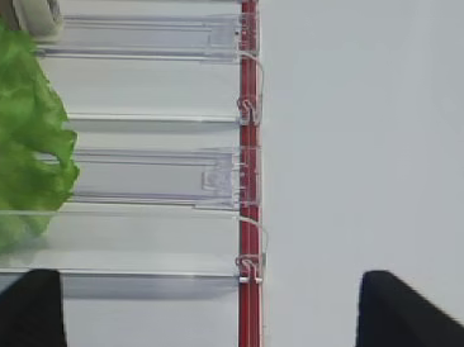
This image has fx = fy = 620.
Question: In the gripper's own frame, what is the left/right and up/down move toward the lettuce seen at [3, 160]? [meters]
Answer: To line the gripper up with the lettuce seen at [3, 160] in its own frame, it should move 0.098 meters to the left and 0.033 meters down.

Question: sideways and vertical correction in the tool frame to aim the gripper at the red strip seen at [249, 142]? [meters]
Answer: Move 0.022 meters to the right and 0.049 meters down.

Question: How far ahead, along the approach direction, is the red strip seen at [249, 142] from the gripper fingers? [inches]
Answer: It's 9.5 inches.

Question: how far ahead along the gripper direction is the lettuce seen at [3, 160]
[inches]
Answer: 6.6 inches or so.

